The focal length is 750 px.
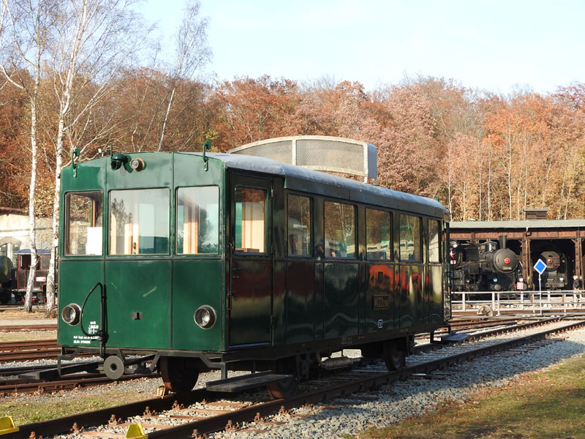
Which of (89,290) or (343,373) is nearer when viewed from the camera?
(89,290)

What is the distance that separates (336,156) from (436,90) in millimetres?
65594

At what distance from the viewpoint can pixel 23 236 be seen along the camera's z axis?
47062mm

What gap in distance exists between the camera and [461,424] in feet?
27.6

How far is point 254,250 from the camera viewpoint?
8484mm

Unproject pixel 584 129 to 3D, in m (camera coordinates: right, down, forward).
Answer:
(25.32, -7.83, 64.69)

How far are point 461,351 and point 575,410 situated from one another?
6656 millimetres

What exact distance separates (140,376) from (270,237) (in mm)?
4591

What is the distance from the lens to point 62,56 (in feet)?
91.8

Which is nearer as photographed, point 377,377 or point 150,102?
point 377,377

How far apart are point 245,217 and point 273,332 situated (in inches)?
54.8

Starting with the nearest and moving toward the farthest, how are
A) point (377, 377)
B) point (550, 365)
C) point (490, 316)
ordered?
point (377, 377) < point (550, 365) < point (490, 316)

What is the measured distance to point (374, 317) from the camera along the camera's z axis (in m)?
11.2

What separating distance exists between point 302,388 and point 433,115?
65.3m

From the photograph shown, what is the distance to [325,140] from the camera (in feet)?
45.3

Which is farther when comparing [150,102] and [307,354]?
[150,102]

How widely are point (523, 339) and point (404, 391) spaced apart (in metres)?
8.23

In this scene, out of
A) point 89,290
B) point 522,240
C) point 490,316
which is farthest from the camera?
point 522,240

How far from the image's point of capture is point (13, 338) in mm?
19406

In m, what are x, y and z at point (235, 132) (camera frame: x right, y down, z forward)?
(-4.25, -6.48, 55.31)

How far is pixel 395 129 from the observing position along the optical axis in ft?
204

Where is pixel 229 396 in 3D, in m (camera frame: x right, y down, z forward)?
(-0.82, 2.31, 9.74)

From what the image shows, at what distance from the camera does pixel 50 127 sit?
31391mm
